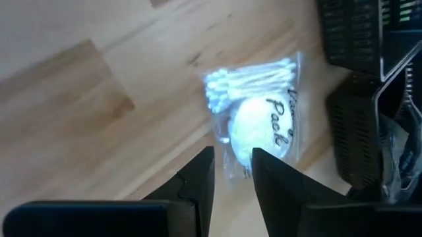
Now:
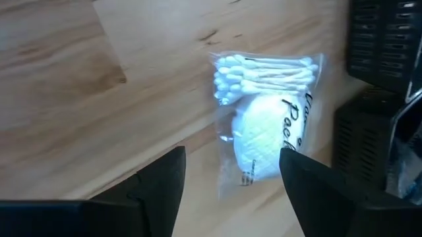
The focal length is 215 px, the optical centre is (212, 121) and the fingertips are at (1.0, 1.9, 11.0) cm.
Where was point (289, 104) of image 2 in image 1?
[273, 101]
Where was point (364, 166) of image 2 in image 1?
[363, 145]
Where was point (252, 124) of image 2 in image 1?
[243, 124]
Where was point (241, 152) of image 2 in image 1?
[238, 149]
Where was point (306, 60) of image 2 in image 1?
[284, 60]
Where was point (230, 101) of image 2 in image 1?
[221, 108]
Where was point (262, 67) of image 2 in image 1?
[245, 75]
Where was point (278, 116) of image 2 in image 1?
[265, 114]
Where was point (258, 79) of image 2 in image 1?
[243, 86]
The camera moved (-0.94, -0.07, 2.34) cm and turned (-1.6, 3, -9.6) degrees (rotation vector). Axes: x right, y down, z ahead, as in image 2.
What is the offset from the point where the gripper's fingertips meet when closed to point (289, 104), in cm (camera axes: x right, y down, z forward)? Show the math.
Match in image 1: (273, 101)
Lens distortion: small
Corrected for the turn = (273, 101) rotated by (1.6, -3, 9.6) degrees = (264, 105)
Parallax in x = 264 - 289 = -25 px
Pixels from centre = 264 - 212 = 52 px
Depth = (focal length * move right - pixels from centre * move ahead) / parallax = (215 * (-0.94) - 52 * 2.34) / (-25) = (-202.1 - 121.68) / (-25) = -323.78 / (-25) = 13.0 cm
Right of the camera = (x - centre x) * depth / focal length = (289 - 212) * 13.0 / 215 = 4.7 cm
Down from the camera = (y - centre y) * depth / focal length = (104 - 121) * 13.0 / 215 = -1.0 cm
From the fingertips = (right, down, depth) - fingertips = (4.7, -1.0, 13.0) - (1.0, 1.9, 11.0) = (3.7, -2.9, 2.0) cm
Between the fingers? no
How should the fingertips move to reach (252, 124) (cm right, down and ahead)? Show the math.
Match in image 1: (243, 124)
Lens distortion: small
Corrected for the turn = (243, 124) rotated by (1.6, -3, 9.6) degrees = (231, 122)
Parallax in x = 231 - 252 = -21 px
Pixels from centre = 231 - 212 = 19 px
Depth = (focal length * move right - pixels from centre * move ahead) / parallax = (215 * (-0.94) - 19 * 2.34) / (-21) = (-202.1 - 44.46) / (-21) = -246.56 / (-21) = 11.7 cm
Right of the camera = (x - centre x) * depth / focal length = (252 - 212) * 11.7 / 215 = 2.2 cm
Down from the camera = (y - centre y) * depth / focal length = (124 - 121) * 11.7 / 215 = 0.2 cm
From the fingertips = (right, down, depth) - fingertips = (2.2, 0.2, 11.7) - (1.0, 1.9, 11.0) = (1.2, -1.7, 0.7) cm
Between the fingers? maybe
